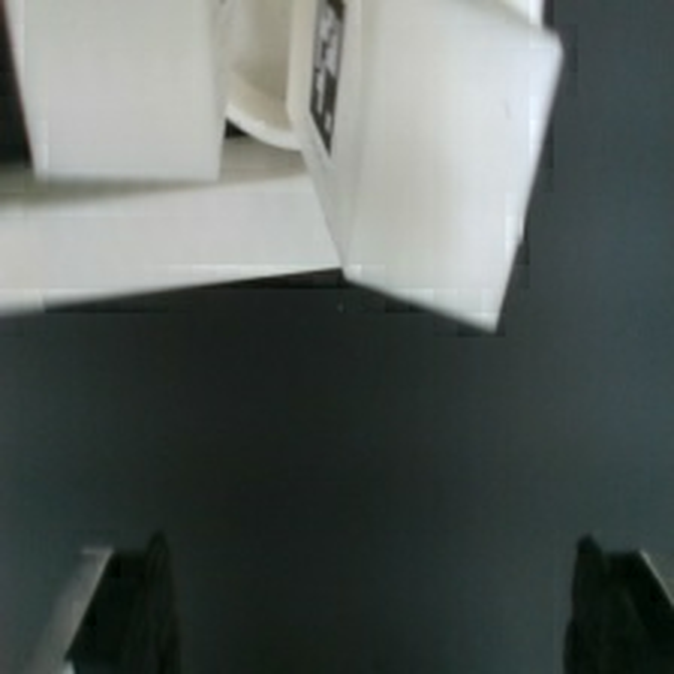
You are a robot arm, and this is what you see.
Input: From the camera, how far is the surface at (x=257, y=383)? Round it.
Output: 9 in
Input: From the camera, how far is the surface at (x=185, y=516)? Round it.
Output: 9 in
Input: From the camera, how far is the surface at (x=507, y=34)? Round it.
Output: 4 in
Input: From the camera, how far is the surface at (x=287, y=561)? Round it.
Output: 10 in
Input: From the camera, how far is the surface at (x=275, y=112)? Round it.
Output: 6 in
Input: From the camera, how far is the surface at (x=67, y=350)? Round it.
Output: 8 in
